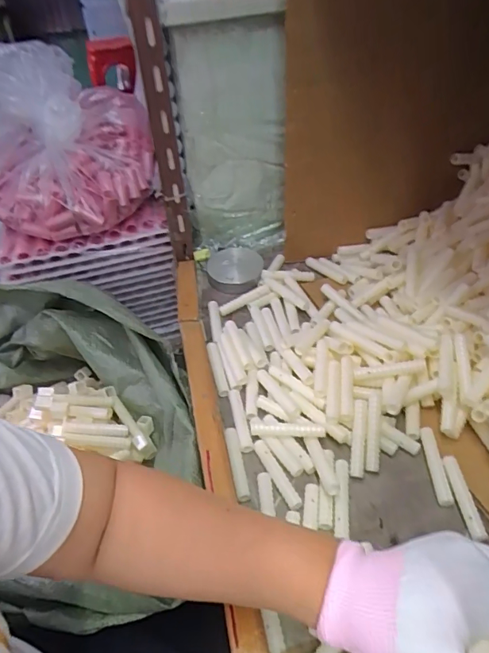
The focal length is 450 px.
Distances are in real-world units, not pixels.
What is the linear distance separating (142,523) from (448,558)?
20.1 cm

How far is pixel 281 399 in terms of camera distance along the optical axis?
517mm

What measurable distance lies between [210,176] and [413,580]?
1.947 feet

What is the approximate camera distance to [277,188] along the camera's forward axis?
0.73 m

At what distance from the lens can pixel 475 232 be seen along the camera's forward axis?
2.032 ft

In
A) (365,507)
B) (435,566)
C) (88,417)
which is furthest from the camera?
(88,417)

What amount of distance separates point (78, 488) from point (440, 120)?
29.76 inches

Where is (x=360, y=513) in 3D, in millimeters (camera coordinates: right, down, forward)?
(112, 182, 440)

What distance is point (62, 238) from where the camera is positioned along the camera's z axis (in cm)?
72.7

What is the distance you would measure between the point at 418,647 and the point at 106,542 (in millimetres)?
208

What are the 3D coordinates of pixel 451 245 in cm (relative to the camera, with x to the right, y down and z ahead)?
(28.5, -11.1, 62.2)

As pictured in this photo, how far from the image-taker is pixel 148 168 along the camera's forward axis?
76.3 cm

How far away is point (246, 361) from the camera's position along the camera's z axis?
562 mm

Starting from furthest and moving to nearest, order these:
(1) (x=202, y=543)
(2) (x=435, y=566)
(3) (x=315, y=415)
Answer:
(3) (x=315, y=415) > (1) (x=202, y=543) > (2) (x=435, y=566)

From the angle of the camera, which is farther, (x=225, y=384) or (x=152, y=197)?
(x=152, y=197)

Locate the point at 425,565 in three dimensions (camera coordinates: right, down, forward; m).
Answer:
(0.097, 0.127, 0.241)

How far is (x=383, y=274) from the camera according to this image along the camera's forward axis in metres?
0.65

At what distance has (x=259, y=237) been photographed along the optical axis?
2.578ft

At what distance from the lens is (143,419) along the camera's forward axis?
644mm

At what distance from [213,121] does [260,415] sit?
0.43 meters

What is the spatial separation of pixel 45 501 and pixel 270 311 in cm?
41.9

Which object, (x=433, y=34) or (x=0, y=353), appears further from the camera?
(x=0, y=353)

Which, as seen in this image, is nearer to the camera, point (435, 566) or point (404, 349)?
point (435, 566)
